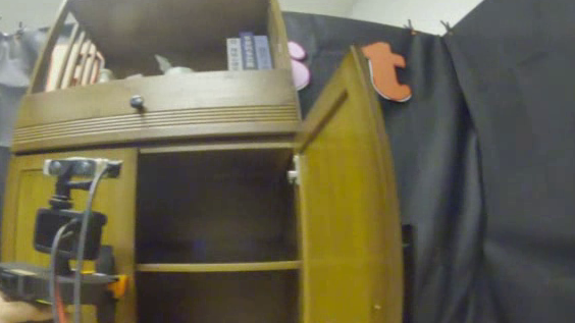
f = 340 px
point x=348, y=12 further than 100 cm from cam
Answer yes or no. yes
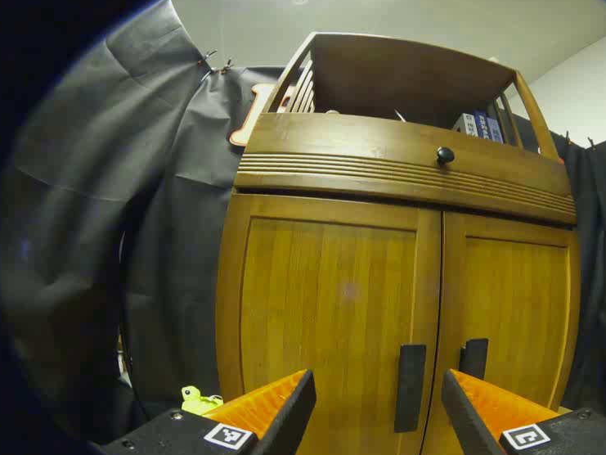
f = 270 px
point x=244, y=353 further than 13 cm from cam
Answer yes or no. yes
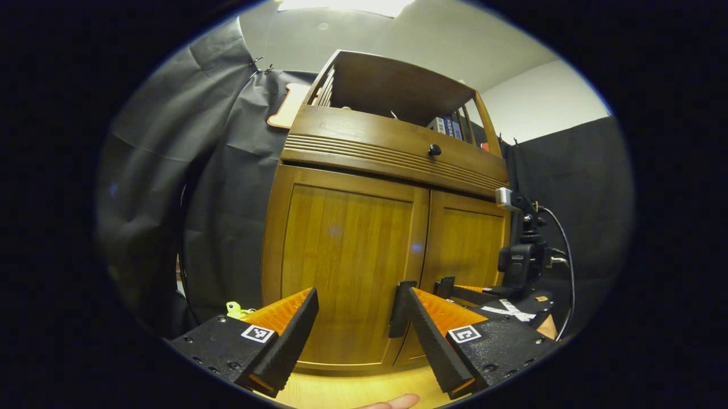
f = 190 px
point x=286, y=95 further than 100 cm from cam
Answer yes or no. no
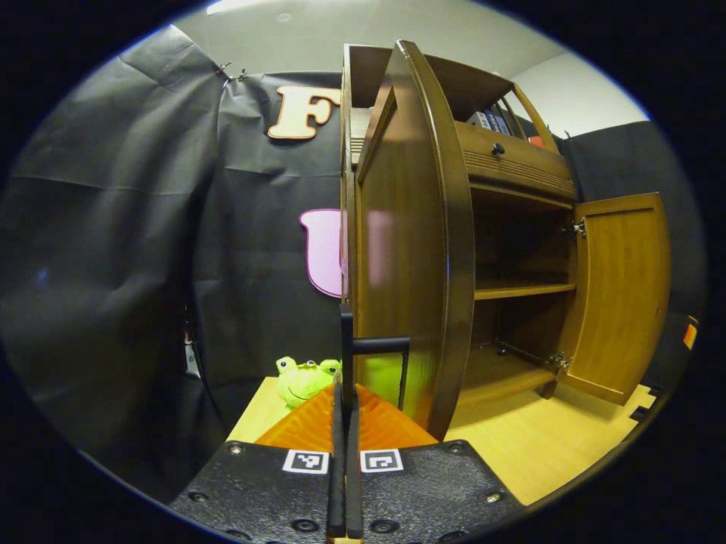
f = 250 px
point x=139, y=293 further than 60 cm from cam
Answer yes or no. no
